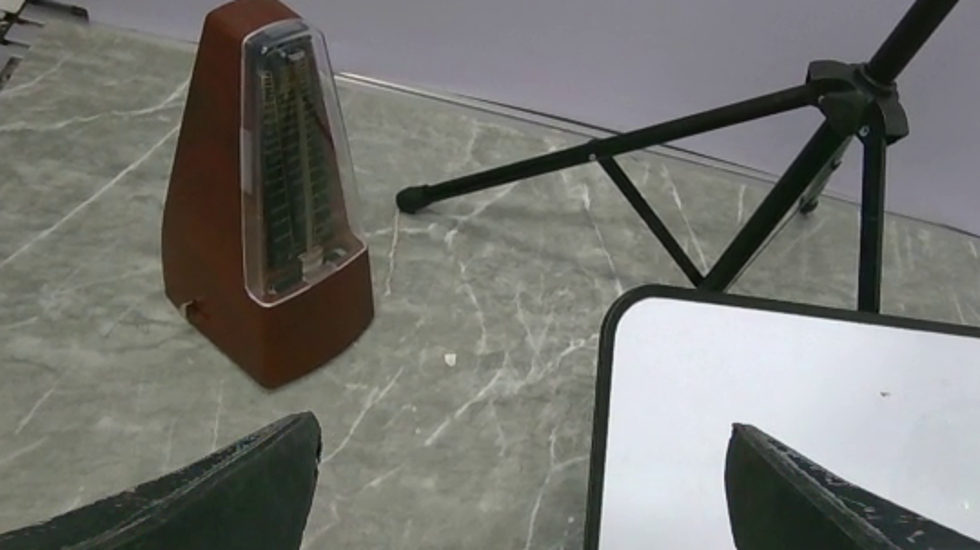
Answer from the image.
Q: How much lateral travel brings the tool tip in line with the brown metronome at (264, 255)? A rough figure will do.
A: Left 15 centimeters
Q: How much does the wrist need to advance for the fingertips to be even with the brown metronome? A rough figure will do.
A: 19 centimeters
